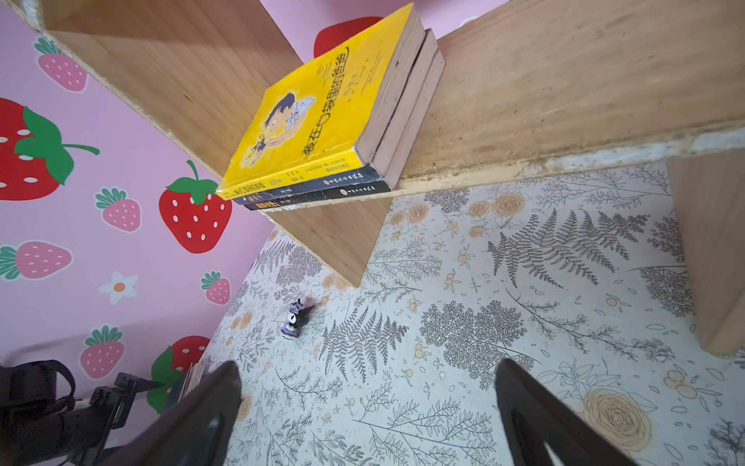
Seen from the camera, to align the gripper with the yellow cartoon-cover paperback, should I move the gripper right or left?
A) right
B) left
B) left
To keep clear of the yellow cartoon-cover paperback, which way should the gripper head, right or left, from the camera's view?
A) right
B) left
A) right
